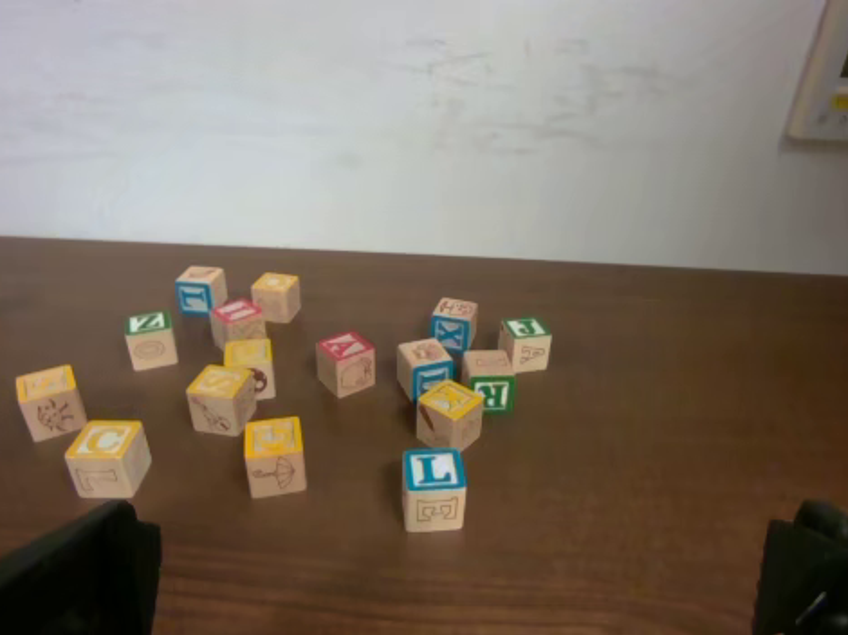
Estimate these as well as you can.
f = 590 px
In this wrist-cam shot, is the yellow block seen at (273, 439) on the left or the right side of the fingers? left
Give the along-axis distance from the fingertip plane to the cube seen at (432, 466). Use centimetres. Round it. 18 centimetres
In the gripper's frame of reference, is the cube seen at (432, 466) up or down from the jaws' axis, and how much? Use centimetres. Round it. down 13 centimetres
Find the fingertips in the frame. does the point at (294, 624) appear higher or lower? lower
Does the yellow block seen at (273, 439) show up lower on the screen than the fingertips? no
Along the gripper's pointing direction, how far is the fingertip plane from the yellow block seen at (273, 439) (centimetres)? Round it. 20 centimetres
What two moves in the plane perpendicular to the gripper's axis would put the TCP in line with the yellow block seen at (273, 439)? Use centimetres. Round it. left 9 centimetres and down 12 centimetres
